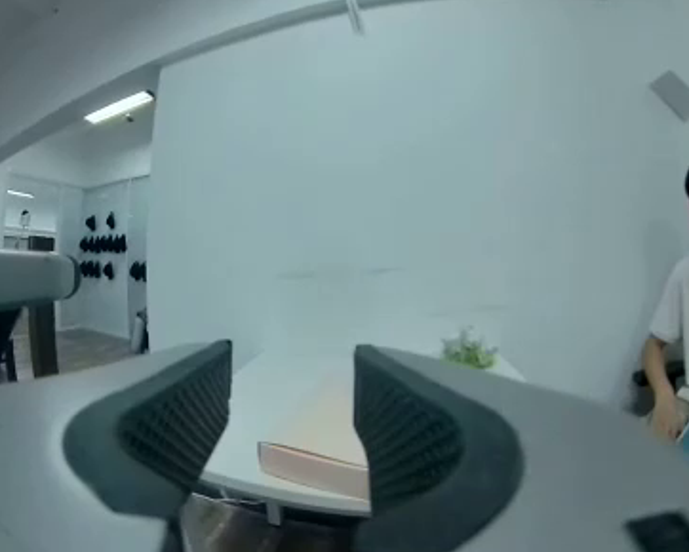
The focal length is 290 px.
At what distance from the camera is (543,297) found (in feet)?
3.05

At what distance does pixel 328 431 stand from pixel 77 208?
16.936ft

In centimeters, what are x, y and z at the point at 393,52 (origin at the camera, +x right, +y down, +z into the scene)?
(22.6, -85.0, 90.8)

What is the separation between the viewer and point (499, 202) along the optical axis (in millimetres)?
921

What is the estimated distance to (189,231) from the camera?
1068 mm

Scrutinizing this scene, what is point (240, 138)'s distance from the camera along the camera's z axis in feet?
3.31

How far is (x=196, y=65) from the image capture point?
1009 millimetres

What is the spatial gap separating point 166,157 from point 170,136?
4.15 inches

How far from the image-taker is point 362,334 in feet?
3.30

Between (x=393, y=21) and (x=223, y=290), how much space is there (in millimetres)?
1306

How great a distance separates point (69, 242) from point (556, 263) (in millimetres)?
5519

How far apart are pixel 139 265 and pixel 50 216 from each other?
79.21 inches

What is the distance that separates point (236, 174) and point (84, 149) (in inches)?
170.49

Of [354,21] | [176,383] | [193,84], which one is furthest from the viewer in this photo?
[193,84]

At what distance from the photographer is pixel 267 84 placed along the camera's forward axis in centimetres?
97.7

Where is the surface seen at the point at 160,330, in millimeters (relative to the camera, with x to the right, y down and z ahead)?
(-785, 274, 1123)

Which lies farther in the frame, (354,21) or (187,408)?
(354,21)

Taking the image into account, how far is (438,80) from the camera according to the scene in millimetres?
902

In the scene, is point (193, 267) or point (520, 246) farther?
point (193, 267)

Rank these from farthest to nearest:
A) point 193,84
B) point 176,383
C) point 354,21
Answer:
point 193,84
point 354,21
point 176,383

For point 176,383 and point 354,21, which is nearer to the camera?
point 176,383

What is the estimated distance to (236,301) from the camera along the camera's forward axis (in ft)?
3.48

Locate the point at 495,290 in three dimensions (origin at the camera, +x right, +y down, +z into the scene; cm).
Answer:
(50.1, 6.2, 94.5)
